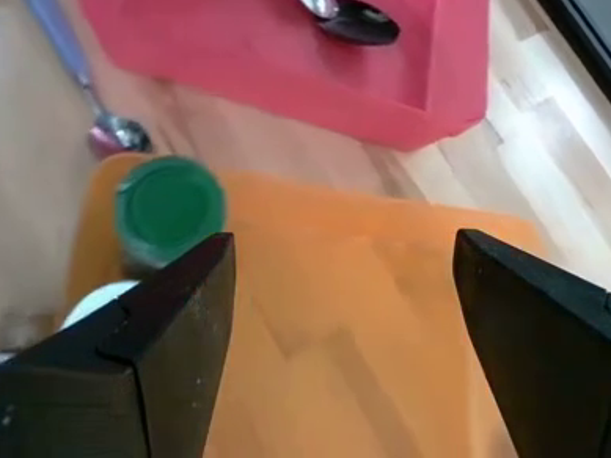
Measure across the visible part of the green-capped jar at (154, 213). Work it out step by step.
Real size ≈ 4.5 cm
Edge pixels: (117, 236), (215, 177)
Apparent size = sqrt((215 - 117)^2 + (236 - 177)^2) = 114 px
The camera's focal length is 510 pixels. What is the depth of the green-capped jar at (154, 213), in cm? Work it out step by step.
Distance from the camera = focal length * real size / apparent size = 510 * 4.5 / 114 = 20.1 cm
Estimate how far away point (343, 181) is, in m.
0.353
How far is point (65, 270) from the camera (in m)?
0.285
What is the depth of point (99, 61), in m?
0.332
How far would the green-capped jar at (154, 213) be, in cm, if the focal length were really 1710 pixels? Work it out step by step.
Distance from the camera = focal length * real size / apparent size = 1710 * 4.5 / 114 = 67.5 cm
